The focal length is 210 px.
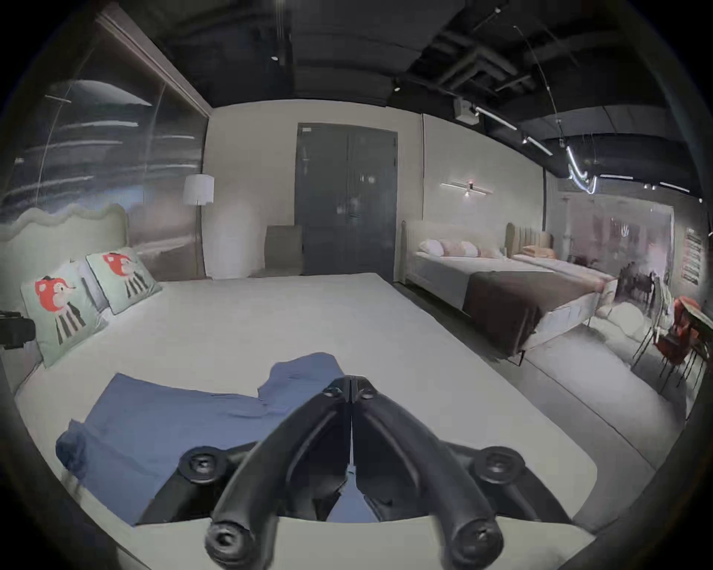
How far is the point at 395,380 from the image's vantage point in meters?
0.438

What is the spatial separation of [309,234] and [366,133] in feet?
5.610

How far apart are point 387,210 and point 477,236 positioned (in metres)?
1.585

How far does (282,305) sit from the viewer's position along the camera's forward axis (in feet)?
2.802

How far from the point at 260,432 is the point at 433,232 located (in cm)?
311.5

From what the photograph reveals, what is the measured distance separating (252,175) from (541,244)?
592.1cm

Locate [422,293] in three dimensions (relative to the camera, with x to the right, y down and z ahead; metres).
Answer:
(0.896, 0.094, 2.771)

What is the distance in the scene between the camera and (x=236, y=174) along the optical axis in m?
2.311

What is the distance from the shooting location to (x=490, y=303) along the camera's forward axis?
141.5 centimetres

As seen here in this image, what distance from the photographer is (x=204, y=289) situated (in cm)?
101.2

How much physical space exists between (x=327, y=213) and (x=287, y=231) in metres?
1.001

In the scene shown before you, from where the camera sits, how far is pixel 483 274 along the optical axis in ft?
5.208

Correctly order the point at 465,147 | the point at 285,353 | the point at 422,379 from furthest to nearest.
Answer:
the point at 465,147, the point at 285,353, the point at 422,379

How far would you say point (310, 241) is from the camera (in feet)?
9.285

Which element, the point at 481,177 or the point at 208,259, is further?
the point at 481,177

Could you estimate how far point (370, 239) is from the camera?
9.866ft

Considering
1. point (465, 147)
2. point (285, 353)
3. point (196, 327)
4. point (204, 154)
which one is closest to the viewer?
point (285, 353)

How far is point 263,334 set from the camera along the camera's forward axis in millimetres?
607

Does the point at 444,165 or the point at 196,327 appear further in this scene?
the point at 444,165

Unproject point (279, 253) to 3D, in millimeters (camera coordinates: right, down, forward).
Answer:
(-740, -316, 1915)

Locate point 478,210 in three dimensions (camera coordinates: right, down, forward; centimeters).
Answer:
(216.3, -133.6, 319.0)

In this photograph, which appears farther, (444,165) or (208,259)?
(444,165)

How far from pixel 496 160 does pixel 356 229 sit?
3127 mm
